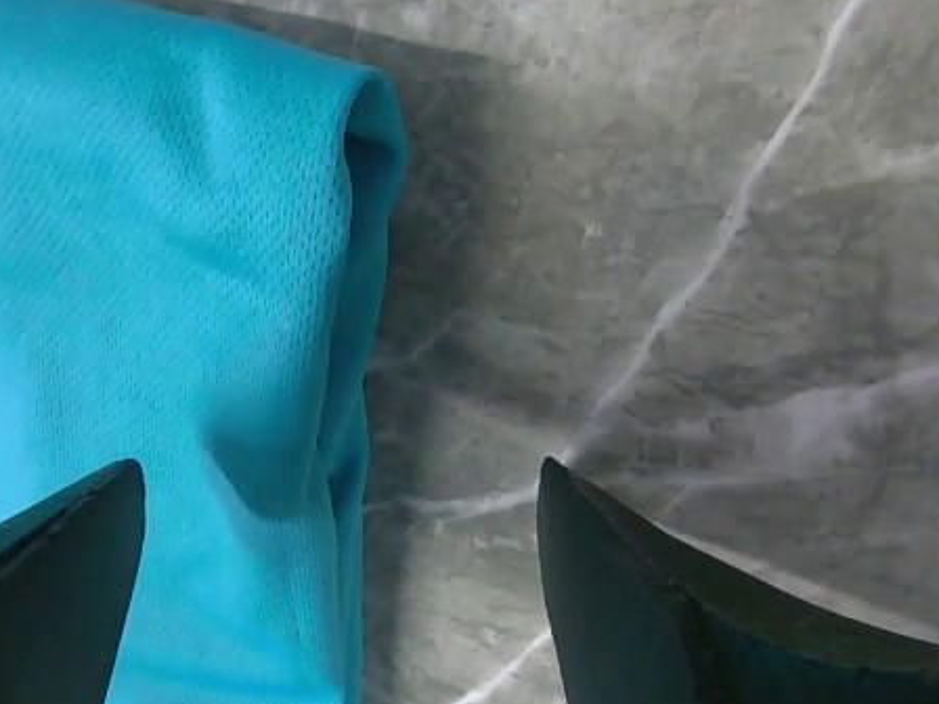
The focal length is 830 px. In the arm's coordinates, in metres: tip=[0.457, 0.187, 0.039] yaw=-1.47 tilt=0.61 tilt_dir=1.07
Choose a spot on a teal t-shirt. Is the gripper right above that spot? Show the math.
Teal t-shirt: at (36, 300)
Where the gripper would land: (352, 465)
Error right in the image ≈ -0.065 m
Error up in the image ≈ 0.024 m
Image right, in the arm's axes = (cos(yaw), sin(yaw)) = (cos(-1.47), sin(-1.47)) = (0.101, -0.995)
Image up, in the arm's axes = (-sin(yaw), cos(yaw)) = (0.995, 0.101)
Move = error right × image right + error up × image up = -0.065 × (0.101, -0.995) + 0.024 × (0.995, 0.101) = (0.017, 0.067) m
Target = tip + move = (0.457, 0.187) + (0.017, 0.067) = (0.474, 0.254) m
Distance to move = √(0.017² + 0.067²) = 0.069 m
Lined up (within 0.02 m)? 0.069 ≥ 0.02, so no
